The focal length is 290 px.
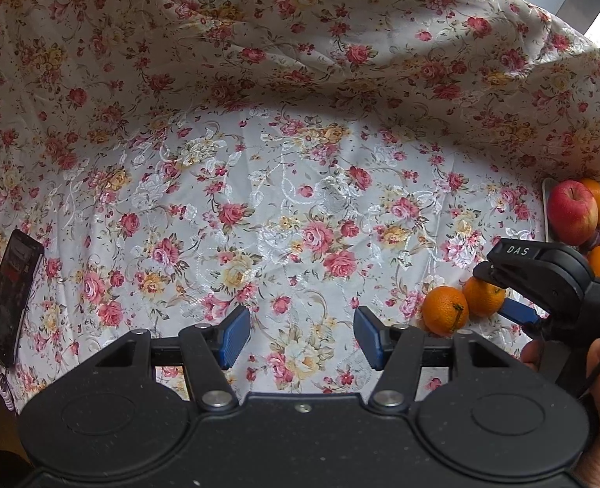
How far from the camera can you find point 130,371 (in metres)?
0.064

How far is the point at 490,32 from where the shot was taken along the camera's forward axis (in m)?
0.179

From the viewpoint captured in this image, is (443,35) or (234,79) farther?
(234,79)

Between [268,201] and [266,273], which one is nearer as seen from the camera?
[266,273]

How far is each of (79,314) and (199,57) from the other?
0.951 ft

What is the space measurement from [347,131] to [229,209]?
0.146m

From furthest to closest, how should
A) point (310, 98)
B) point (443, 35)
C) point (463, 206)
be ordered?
point (310, 98) → point (463, 206) → point (443, 35)

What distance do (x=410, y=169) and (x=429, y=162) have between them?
1.12 inches

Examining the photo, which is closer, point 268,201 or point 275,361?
point 275,361

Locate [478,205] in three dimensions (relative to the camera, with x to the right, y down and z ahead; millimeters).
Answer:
(197, -43, 278)

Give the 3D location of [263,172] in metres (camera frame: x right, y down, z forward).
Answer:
(-0.036, -0.070, 0.279)

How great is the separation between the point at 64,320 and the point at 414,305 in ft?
1.137

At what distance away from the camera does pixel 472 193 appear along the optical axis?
0.283 m

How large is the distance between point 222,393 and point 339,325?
0.186 m

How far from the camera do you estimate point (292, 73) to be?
0.874ft

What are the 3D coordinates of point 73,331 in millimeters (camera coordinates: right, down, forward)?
(-228, 87, 218)

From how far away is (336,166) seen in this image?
27.6cm

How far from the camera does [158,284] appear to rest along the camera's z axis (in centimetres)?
24.1

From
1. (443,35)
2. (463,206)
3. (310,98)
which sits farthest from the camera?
(310,98)

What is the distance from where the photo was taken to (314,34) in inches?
9.59

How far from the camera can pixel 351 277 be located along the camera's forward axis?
0.250 m

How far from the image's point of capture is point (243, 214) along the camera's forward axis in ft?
0.867

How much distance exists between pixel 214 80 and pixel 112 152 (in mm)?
153
